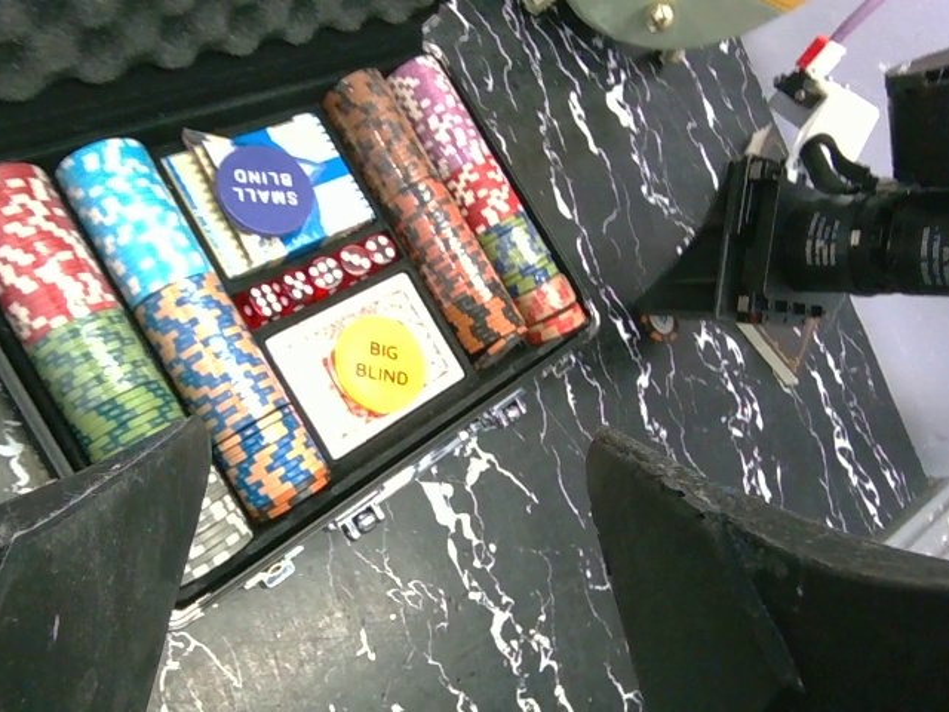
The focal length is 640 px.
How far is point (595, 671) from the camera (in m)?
0.377
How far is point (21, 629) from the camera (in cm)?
7.8
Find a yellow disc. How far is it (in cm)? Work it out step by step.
Pixel: (380, 362)
Edge pixels: (357, 319), (401, 406)
Apparent size = sqrt((401 - 357)^2 + (406 - 319)^2) = 97 px
Physical size: about 4.8 cm
Depth = focal length * physical size / apparent size = 640 * 4.8 / 97 = 31.7 cm
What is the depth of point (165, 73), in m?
0.294
